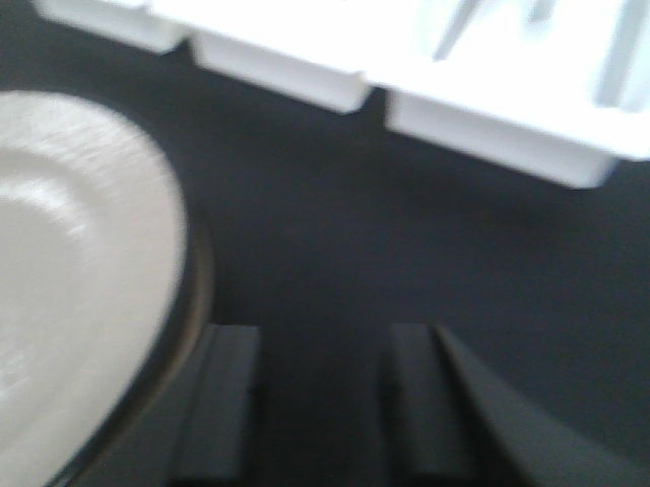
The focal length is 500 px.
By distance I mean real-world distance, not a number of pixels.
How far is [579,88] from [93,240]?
35.0 cm

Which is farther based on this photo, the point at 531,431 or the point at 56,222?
the point at 56,222

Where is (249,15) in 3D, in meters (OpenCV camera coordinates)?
(-0.053, -0.148, 0.353)

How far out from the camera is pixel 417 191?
0.326 m

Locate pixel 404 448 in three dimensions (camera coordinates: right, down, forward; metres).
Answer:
(0.013, 0.036, 0.083)

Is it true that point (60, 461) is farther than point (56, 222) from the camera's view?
No

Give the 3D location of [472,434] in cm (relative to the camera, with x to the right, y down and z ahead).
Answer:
(2.3, 3.2, 7.9)

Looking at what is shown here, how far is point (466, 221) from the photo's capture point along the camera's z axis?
31.1cm

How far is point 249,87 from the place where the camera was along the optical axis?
15.19 inches

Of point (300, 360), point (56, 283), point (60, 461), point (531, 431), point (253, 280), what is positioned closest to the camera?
point (531, 431)

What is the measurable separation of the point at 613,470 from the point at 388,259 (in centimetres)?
23.2

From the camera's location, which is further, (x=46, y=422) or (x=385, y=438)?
(x=385, y=438)

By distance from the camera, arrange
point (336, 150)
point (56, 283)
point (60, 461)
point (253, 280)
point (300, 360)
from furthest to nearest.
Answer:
point (336, 150) > point (253, 280) > point (300, 360) > point (56, 283) > point (60, 461)

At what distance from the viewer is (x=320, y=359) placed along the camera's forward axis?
26.0 cm

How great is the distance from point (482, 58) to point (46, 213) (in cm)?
30.3

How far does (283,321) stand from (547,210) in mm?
177

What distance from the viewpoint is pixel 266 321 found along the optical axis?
0.895 ft

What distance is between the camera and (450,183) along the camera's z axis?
32.9 centimetres

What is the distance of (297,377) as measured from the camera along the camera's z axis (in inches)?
10.02

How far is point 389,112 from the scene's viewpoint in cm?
36.7

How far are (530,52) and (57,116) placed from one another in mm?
332

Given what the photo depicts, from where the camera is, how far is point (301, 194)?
32.5 cm

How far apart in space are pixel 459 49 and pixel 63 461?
330mm
